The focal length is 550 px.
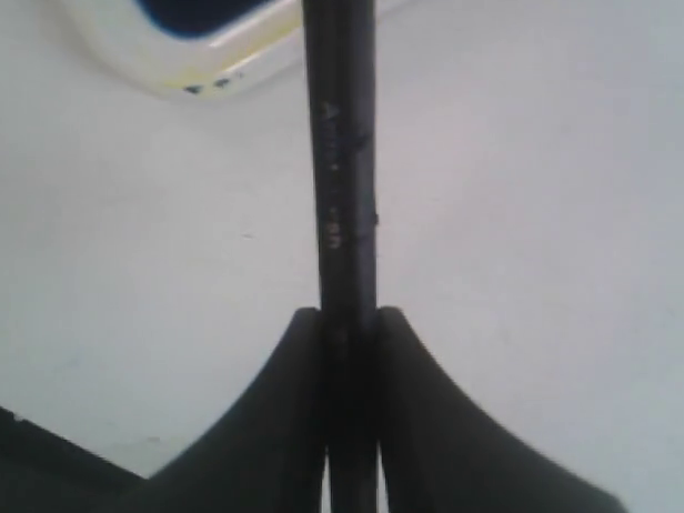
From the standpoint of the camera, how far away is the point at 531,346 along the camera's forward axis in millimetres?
244

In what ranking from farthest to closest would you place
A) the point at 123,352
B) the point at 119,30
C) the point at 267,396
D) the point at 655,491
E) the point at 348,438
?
the point at 655,491
the point at 123,352
the point at 119,30
the point at 348,438
the point at 267,396

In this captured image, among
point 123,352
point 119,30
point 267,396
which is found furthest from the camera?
point 123,352

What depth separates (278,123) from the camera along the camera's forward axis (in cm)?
18.4

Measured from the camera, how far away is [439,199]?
0.664 ft

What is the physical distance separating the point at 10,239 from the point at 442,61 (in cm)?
16.1

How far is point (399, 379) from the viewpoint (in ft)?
0.29

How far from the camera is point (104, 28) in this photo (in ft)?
0.54

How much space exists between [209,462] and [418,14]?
0.15 meters

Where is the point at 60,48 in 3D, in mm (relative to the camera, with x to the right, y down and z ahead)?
(-87, -65, 169)

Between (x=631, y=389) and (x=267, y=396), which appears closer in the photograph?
(x=267, y=396)

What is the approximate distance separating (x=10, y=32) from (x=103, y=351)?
4.54 inches

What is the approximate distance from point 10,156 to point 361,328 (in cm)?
14.7

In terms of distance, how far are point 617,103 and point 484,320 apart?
3.86 inches

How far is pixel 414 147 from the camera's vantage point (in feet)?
0.63

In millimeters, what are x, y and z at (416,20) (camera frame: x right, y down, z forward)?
(24, -75, 171)

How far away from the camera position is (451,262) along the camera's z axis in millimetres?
217

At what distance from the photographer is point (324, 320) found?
102 mm

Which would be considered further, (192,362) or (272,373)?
(192,362)

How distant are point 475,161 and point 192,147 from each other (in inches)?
3.94

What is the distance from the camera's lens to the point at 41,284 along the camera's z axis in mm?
201

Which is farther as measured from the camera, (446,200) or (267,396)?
(446,200)

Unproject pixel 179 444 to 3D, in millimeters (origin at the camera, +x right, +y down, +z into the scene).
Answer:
(-67, 77, 231)
